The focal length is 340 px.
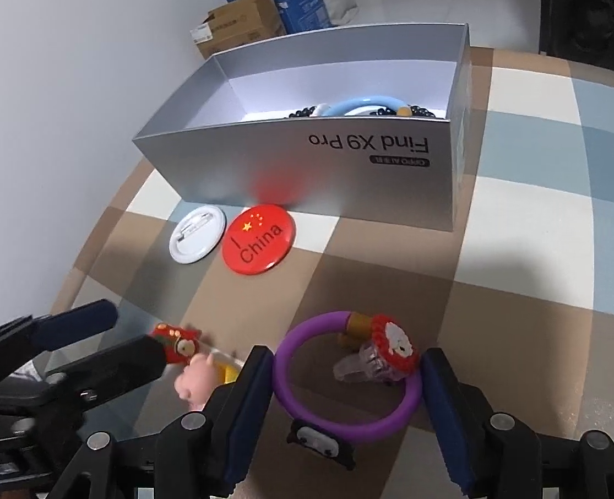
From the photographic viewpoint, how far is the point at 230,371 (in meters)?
0.141

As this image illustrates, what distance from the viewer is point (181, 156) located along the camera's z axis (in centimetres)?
18.0

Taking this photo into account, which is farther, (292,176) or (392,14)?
(392,14)

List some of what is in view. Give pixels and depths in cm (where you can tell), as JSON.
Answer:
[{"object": "purple bracelet", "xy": [346, 383]}, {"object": "red badge", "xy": [259, 239], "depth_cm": 17.7}]

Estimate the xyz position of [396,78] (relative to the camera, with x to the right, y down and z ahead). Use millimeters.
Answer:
(52, -107, 186)

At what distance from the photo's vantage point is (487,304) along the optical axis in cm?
12.2

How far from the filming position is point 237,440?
72mm

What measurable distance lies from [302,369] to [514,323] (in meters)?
0.089

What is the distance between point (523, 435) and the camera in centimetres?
5.8

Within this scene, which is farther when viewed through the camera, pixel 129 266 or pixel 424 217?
pixel 129 266

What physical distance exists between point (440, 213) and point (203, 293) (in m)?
0.128

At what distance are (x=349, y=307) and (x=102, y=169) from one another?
103.9cm

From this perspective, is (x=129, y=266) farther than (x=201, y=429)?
Yes

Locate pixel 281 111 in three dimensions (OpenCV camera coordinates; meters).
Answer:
(-0.022, -0.107, 0.248)

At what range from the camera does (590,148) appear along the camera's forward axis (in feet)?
0.452

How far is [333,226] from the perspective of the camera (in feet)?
0.563

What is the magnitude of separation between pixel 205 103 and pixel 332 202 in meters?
0.139

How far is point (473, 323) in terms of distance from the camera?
0.120 meters
